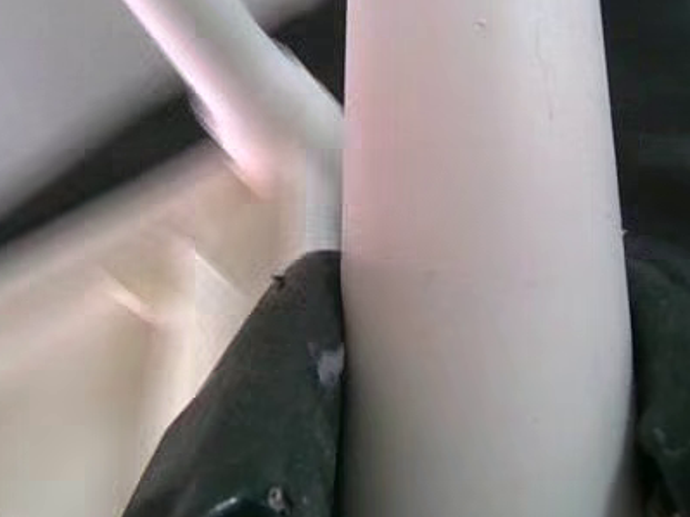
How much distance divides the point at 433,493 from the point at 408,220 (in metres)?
0.03

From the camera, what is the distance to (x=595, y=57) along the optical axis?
8.0cm

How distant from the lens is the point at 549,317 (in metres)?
0.07

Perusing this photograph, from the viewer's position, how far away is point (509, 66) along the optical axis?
0.245ft

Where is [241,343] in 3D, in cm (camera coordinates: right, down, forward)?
(-1.1, 0.9, 7.5)

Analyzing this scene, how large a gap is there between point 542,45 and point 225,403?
0.05m

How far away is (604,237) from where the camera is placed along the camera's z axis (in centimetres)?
7.4

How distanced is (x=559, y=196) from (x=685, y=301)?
1.8 cm

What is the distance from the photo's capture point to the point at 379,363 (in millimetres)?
75

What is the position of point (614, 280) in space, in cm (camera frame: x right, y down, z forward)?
(2.9, 0.2, 7.3)

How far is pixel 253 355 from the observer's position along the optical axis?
7.2 centimetres

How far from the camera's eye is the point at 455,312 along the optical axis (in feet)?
0.23

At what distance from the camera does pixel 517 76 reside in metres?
0.07

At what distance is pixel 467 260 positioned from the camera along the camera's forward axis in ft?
0.23

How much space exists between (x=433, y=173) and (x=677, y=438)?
0.04 meters

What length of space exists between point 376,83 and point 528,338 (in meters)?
0.03

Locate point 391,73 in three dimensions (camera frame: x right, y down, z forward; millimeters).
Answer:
(5, -21, 79)
